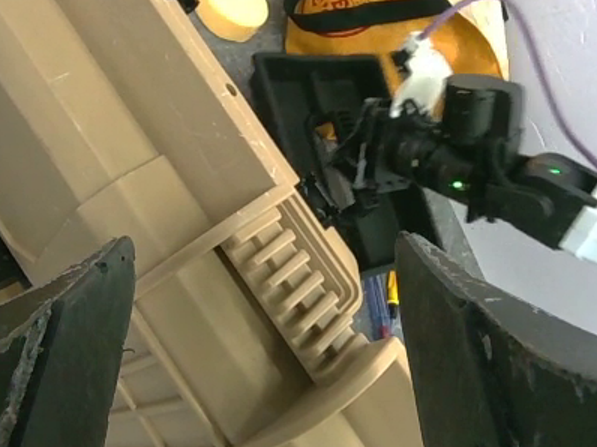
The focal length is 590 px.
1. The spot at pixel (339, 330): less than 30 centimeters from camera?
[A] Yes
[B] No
A
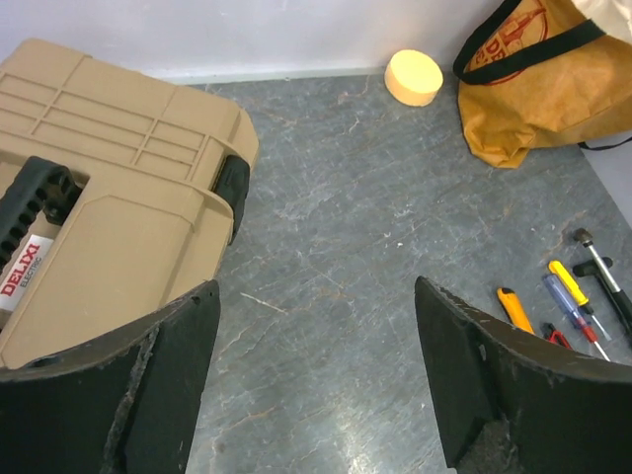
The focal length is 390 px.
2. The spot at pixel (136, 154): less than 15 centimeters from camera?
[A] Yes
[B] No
B
